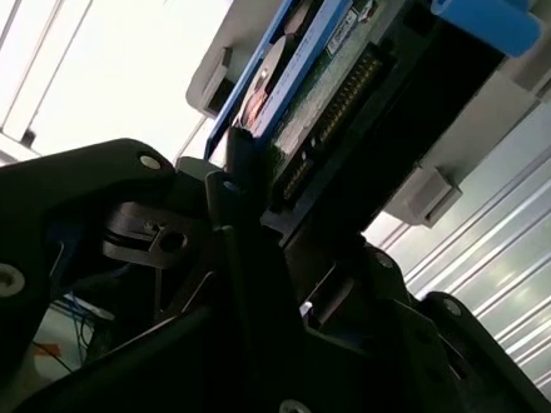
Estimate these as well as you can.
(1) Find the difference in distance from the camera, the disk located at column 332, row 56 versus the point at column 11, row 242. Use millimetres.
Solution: 61
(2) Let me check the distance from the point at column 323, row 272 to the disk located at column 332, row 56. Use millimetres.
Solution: 58
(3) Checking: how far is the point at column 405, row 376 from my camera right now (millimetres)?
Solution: 85
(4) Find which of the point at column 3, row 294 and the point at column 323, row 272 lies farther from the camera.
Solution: point at column 323, row 272
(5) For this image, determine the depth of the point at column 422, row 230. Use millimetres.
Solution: 407
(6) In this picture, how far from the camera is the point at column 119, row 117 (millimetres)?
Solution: 351
